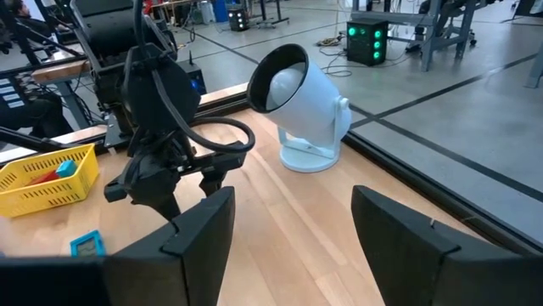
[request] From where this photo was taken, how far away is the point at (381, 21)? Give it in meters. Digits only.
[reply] 3.20
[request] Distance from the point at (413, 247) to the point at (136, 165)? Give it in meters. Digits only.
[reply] 0.27
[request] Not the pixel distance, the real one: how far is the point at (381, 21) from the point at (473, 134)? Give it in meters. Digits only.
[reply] 1.91
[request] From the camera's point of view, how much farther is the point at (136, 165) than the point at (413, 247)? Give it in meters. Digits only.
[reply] 0.21
